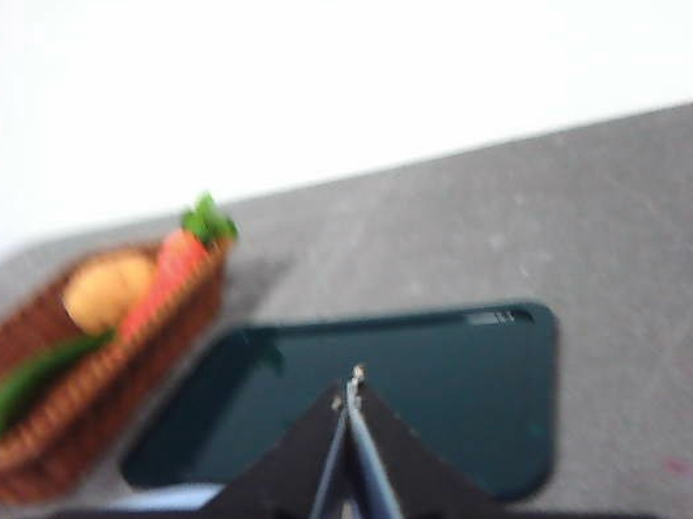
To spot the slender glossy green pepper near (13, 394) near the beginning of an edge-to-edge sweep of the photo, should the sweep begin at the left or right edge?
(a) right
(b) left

(b) left

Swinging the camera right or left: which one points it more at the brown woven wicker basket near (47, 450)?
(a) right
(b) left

(b) left

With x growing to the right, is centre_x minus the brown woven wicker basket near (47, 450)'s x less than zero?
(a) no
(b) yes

(a) no

